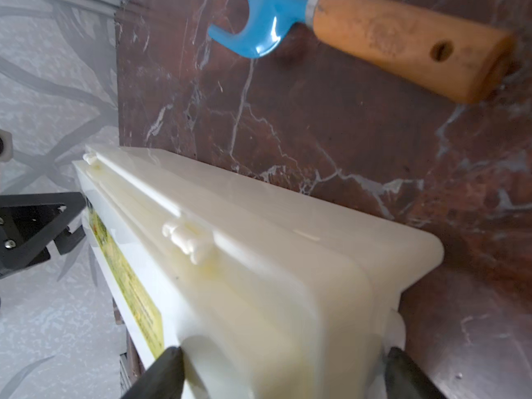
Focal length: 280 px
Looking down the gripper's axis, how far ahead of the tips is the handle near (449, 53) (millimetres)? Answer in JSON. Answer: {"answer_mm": 42}
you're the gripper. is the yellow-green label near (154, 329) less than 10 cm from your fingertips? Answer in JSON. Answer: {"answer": true}
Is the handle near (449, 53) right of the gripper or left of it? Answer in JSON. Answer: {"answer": "right"}
